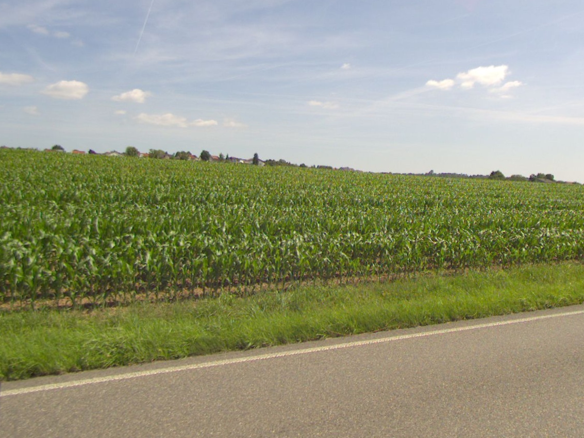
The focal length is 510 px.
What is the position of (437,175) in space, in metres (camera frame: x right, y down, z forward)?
(14.09, -4.03, 48.53)

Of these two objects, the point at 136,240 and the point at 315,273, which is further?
the point at 315,273

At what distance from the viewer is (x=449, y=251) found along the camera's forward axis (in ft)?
40.0

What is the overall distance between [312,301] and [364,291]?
1.44 meters

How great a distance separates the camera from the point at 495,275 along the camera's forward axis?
445 inches

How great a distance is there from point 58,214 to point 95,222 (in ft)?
0.50

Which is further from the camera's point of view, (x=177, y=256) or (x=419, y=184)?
(x=419, y=184)

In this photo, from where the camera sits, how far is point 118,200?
2.38 metres

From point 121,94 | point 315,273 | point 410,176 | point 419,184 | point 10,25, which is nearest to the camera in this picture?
point 10,25

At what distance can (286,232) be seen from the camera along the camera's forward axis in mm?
11338

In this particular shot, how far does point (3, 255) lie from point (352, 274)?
9413 millimetres

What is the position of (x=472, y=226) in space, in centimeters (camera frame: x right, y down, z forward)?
(571, 22, 1587)

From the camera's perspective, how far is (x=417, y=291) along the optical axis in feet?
31.6

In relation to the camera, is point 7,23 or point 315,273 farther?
point 315,273

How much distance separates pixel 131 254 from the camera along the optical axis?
92.3 inches

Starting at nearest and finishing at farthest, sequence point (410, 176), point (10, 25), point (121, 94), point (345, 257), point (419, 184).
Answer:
point (10, 25) < point (121, 94) < point (345, 257) < point (419, 184) < point (410, 176)

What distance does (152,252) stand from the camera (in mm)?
2422

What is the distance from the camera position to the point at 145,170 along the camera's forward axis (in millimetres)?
2446

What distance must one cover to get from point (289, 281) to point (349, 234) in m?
3.00

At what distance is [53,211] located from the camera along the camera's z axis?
230cm

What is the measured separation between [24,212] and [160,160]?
654 millimetres

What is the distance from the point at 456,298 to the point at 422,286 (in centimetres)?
206

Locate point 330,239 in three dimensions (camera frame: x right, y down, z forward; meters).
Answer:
(0.86, 0.44, 11.33)
